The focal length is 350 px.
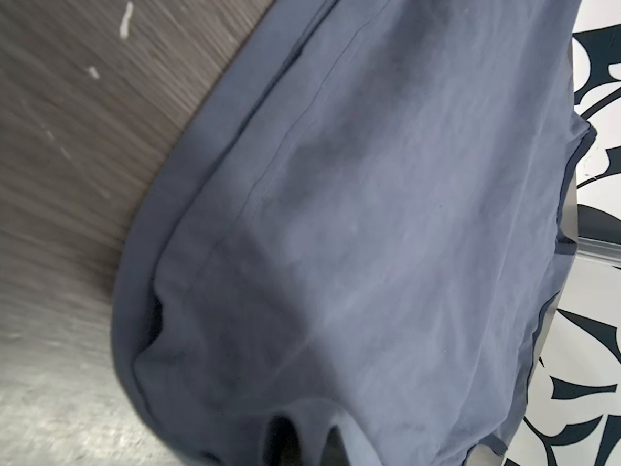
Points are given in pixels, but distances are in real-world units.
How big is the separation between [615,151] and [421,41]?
59.9 cm

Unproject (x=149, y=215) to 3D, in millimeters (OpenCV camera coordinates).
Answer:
(-55, -6, 121)

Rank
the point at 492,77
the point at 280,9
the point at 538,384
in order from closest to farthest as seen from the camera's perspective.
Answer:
1. the point at 280,9
2. the point at 492,77
3. the point at 538,384

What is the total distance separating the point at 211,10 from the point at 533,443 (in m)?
0.906

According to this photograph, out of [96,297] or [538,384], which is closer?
[96,297]

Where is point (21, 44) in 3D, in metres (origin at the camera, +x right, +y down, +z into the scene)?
(-0.074, -0.045, 0.091)

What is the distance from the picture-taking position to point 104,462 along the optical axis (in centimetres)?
12.6

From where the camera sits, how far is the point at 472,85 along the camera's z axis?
0.724 ft

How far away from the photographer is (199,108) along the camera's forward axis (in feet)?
0.417

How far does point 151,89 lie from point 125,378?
0.304ft

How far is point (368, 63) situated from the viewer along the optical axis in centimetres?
16.5

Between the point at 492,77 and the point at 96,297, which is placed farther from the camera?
the point at 492,77

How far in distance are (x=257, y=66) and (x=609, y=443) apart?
89.6 centimetres

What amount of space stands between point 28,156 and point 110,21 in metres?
0.043

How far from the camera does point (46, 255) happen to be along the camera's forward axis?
0.337ft

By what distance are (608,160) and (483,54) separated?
1.800 ft

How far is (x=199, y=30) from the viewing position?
0.122 m

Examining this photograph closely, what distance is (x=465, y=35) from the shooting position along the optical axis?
0.200 m

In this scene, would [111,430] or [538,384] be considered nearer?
[111,430]

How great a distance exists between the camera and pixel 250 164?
0.140 metres

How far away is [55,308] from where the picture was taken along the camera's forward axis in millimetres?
106

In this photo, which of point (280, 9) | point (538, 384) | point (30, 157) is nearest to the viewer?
point (30, 157)

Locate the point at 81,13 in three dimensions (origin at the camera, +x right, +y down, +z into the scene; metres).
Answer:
(-0.063, -0.056, 0.099)
